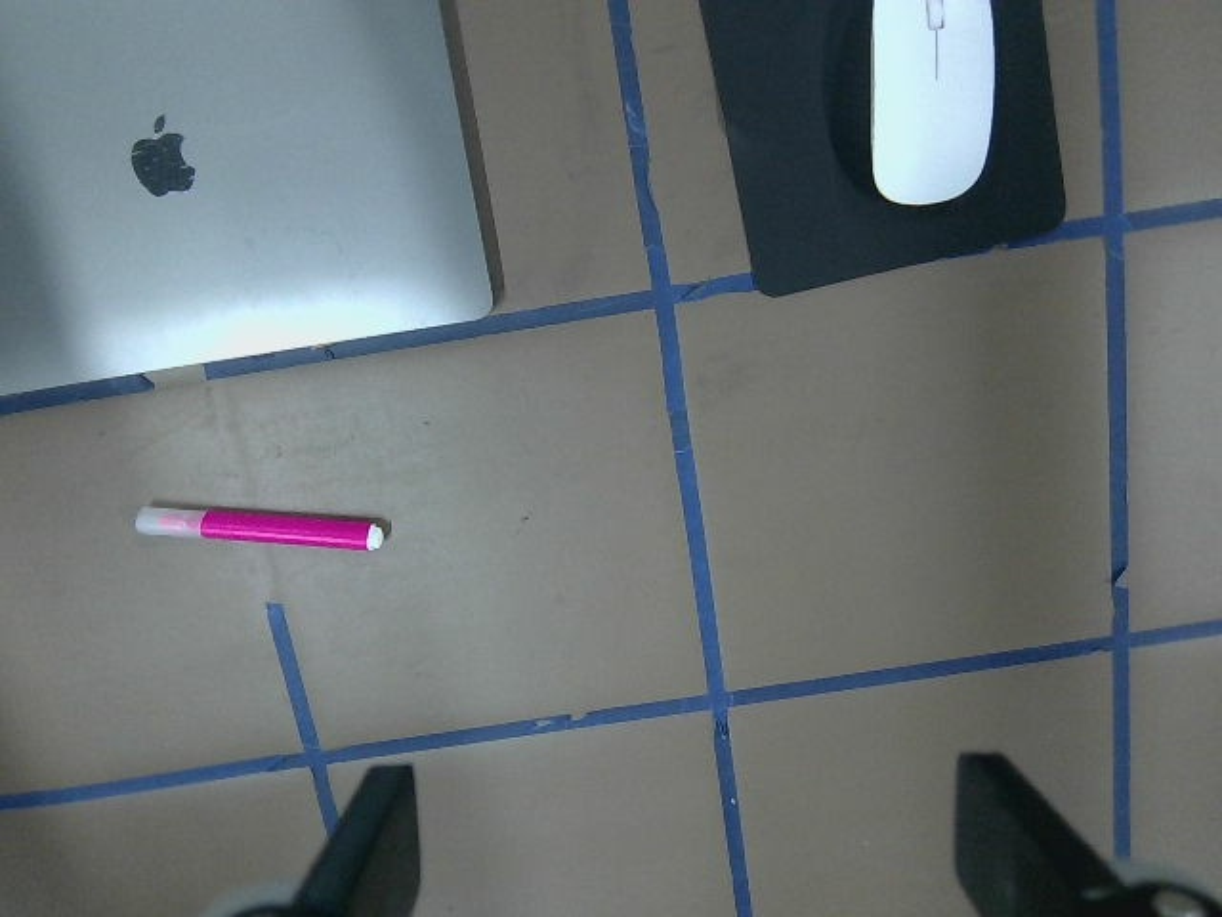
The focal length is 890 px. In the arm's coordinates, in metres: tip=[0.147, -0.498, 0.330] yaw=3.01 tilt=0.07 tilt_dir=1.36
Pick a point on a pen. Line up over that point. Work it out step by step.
Pen: pixel (260, 526)
Where the gripper would land: (640, 453)
Gap right in the picture ≈ -0.212 m
Gap up in the picture ≈ -0.035 m
Picture right, in the arm's axes = (cos(yaw), sin(yaw)) = (cos(3.01), sin(3.01)) = (-0.991, 0.131)
Picture up, in the arm's axes = (-sin(yaw), cos(yaw)) = (-0.131, -0.991)
Move = gap right × picture right + gap up × picture up = -0.212 × (-0.991, 0.131) + (-0.035) × (-0.131, -0.991) = (0.215, 0.007) m
New position = tip + move = (0.147, -0.498) + (0.215, 0.007) = (0.362, -0.491) m
Distance to move = √(0.215² + 0.007²) = 0.215 m
Lined up already (within 0.02 m)? 0.215 ≥ 0.02, so no
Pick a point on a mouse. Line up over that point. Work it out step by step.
Mouse: pixel (934, 98)
Where the gripper would land: (640, 453)
Gap right in the picture ≈ 0.145 m
Gap up in the picture ≈ 0.177 m
Picture right, in the arm's axes = (cos(yaw), sin(yaw)) = (cos(3.01), sin(3.01)) = (-0.991, 0.131)
Picture up, in the arm's axes = (-sin(yaw), cos(yaw)) = (-0.131, -0.991)
Move = gap right × picture right + gap up × picture up = 0.145 × (-0.991, 0.131) + 0.177 × (-0.131, -0.991) = (-0.167, -0.156) m
New position = tip + move = (0.147, -0.498) + (-0.167, -0.156) = (-0.020, -0.654) m
Distance to move = √((-0.167)² + (-0.156)²) = 0.229 m
Lined up already (within 0.02 m)? 0.229 ≥ 0.02, so no
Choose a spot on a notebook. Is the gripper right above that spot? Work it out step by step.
Notebook: pixel (231, 172)
Where the gripper would land: (640, 453)
Gap right in the picture ≈ -0.205 m
Gap up in the picture ≈ 0.152 m
Picture right, in the arm's axes = (cos(yaw), sin(yaw)) = (cos(3.01), sin(3.01)) = (-0.991, 0.131)
Picture up, in the arm's axes = (-sin(yaw), cos(yaw)) = (-0.131, -0.991)
Move = gap right × picture right + gap up × picture up = -0.205 × (-0.991, 0.131) + 0.152 × (-0.131, -0.991) = (0.183, -0.177) m
New position = tip + move = (0.147, -0.498) + (0.183, -0.177) = (0.330, -0.675) m
Distance to move = √(0.183² + (-0.177)²) = 0.255 m
Lined up (within 0.02 m)? 0.255 ≥ 0.02, so no
